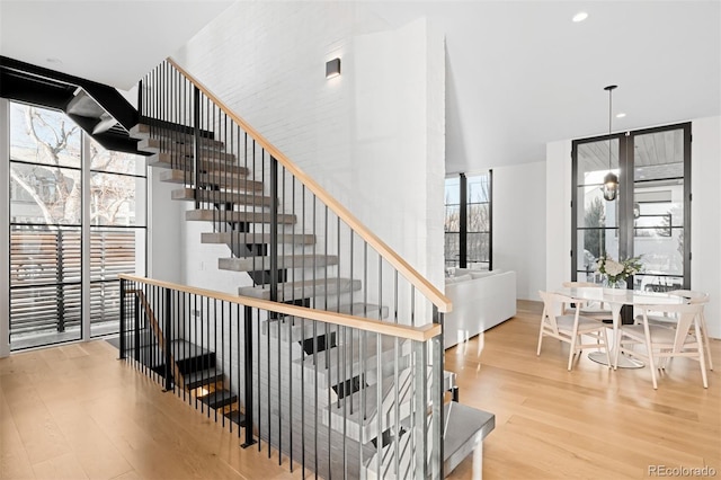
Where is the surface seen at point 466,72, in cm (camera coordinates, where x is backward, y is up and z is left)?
(-440, 195, -124)

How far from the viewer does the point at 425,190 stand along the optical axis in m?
3.30

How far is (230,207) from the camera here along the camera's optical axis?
150 inches

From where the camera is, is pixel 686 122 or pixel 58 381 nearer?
pixel 58 381

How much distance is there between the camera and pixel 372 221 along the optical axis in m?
3.71

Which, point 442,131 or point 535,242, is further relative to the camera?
point 535,242

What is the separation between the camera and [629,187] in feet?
18.9

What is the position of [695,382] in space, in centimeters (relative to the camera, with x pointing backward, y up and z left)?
(-359, -135, -319)

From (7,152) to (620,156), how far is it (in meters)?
8.34

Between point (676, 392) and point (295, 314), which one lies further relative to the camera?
point (676, 392)

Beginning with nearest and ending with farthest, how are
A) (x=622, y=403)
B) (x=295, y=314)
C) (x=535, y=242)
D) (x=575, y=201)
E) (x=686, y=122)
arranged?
1. (x=295, y=314)
2. (x=622, y=403)
3. (x=686, y=122)
4. (x=575, y=201)
5. (x=535, y=242)

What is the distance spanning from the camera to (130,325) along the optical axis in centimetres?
425

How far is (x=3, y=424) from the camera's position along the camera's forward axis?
2.67 metres

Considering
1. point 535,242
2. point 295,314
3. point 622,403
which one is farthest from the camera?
point 535,242

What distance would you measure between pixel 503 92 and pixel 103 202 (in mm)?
5897

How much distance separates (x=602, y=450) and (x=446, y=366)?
1.67m

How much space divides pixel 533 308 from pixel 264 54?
6.24m

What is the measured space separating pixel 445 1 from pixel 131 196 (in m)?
5.41

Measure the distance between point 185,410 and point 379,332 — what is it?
192cm

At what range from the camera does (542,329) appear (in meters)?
4.37

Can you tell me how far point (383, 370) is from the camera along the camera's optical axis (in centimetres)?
273

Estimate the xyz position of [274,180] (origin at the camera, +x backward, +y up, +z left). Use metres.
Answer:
(-2.81, 0.44, 0.64)

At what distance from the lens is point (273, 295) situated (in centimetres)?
274
